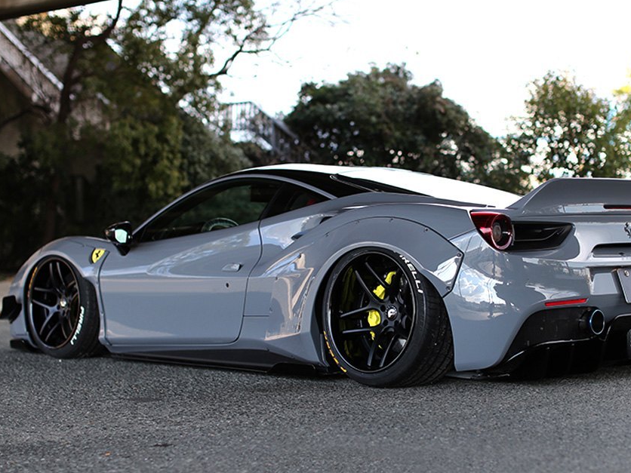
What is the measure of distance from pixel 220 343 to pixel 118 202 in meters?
17.5

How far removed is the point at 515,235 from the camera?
14.5 ft

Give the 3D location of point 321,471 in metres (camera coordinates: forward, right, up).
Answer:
(3.27, 0.02, -0.86)

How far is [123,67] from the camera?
1920 centimetres

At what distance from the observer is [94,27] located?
19.6 metres

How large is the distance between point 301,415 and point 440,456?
1013 millimetres

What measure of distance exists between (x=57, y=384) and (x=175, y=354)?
738mm

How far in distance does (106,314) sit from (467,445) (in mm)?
3401

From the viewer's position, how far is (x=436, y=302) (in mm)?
4456

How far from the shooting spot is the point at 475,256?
4.34 m

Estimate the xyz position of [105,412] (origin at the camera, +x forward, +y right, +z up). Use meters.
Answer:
(4.54, -1.05, -0.88)

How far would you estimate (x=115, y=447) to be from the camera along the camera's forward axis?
375 centimetres

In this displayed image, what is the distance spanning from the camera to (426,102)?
26.5 meters

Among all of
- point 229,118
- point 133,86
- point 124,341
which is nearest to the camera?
point 124,341

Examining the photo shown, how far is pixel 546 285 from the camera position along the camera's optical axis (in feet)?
14.2

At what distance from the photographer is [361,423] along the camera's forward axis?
4.00m

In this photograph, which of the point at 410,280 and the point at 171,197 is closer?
the point at 410,280

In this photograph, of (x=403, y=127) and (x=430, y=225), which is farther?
(x=403, y=127)

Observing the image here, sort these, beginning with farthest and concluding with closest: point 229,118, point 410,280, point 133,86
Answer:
point 229,118
point 133,86
point 410,280

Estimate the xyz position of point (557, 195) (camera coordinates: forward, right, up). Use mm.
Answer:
(4534, 1225, 210)

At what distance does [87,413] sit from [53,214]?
17.7 m

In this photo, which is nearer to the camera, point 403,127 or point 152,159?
point 152,159

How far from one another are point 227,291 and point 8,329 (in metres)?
5.14
